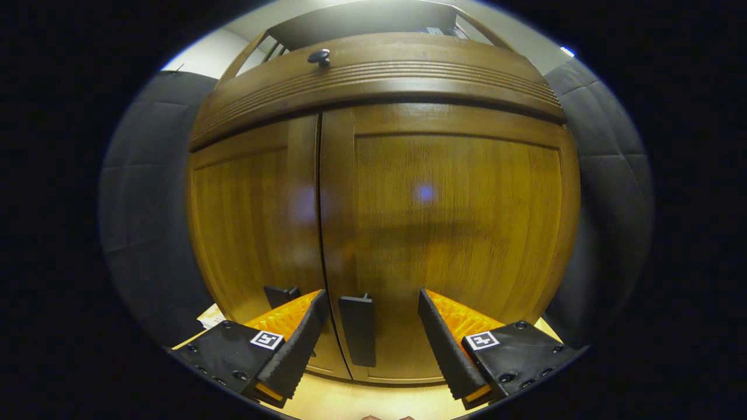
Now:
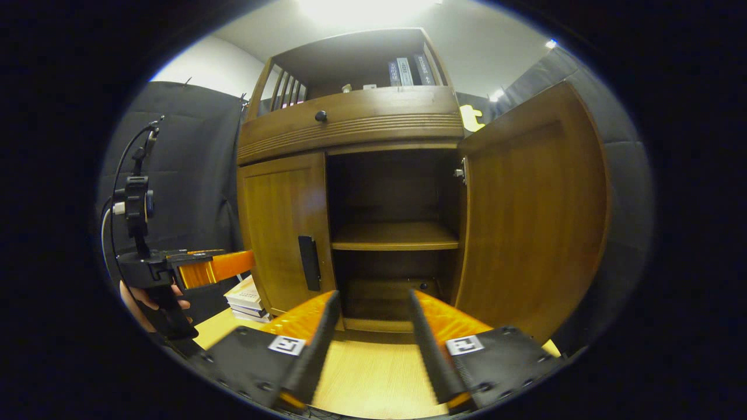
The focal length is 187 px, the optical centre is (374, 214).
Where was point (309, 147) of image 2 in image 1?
[293, 108]
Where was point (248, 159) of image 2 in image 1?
[201, 140]
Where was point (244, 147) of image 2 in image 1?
[199, 125]
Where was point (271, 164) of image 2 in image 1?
[226, 145]
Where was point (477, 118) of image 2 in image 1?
hidden
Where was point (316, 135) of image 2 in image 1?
[307, 86]
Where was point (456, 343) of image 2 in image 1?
on the gripper
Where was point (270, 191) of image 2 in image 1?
[222, 192]
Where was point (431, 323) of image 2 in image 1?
on the gripper
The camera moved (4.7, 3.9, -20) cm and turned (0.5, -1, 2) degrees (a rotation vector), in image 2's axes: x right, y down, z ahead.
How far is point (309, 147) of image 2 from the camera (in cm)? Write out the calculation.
Match in image 1: (293, 108)
Lens distortion: too large to triangulate
Depth ≈ 35.5 cm
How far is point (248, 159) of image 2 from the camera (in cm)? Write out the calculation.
Match in image 1: (201, 140)
Lens distortion: too large to triangulate
Depth ≈ 38.2 cm
